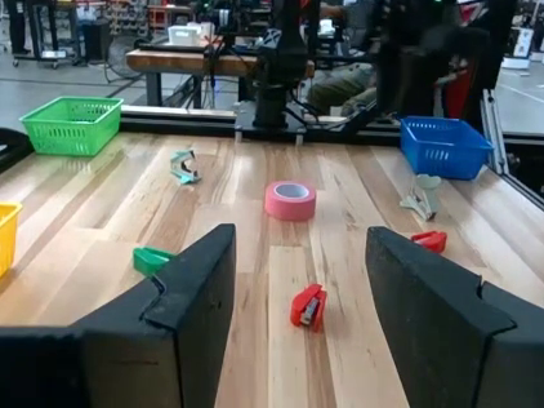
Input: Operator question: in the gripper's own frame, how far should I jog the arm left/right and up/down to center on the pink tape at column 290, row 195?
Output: Right by 0.019 metres, then down by 0.137 metres.
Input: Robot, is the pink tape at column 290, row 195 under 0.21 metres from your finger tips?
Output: Nope.
